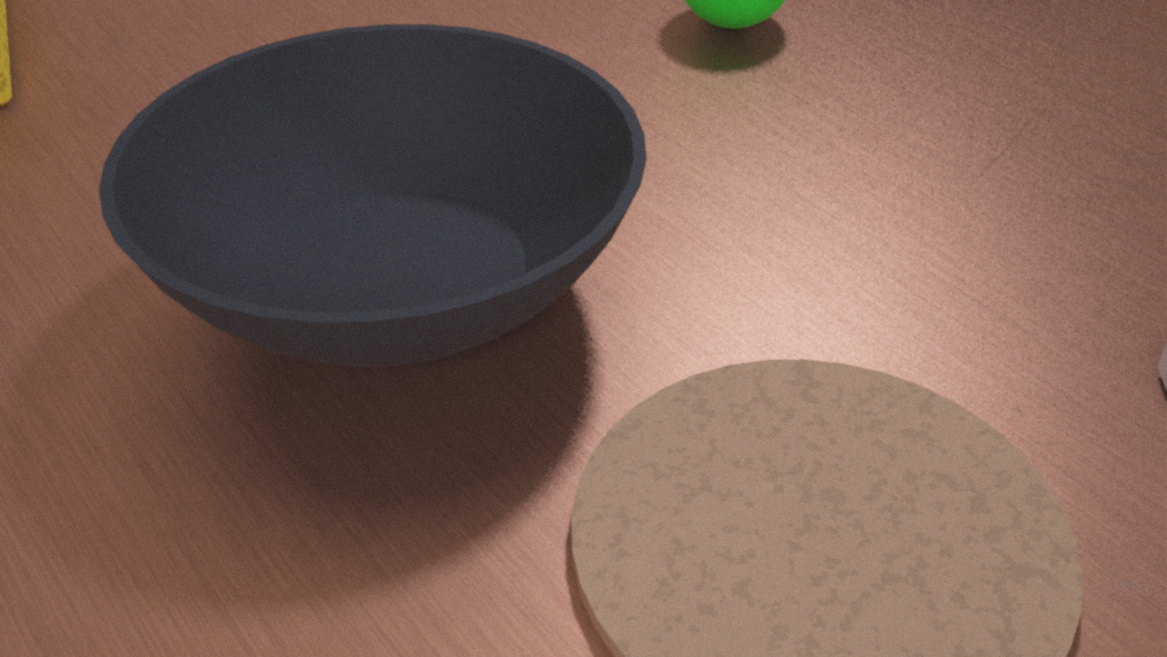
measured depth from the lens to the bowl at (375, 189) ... 33 centimeters
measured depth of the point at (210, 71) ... 31 centimeters
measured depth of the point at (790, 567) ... 23 centimeters
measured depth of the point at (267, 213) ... 31 centimeters
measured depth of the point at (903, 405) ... 27 centimeters
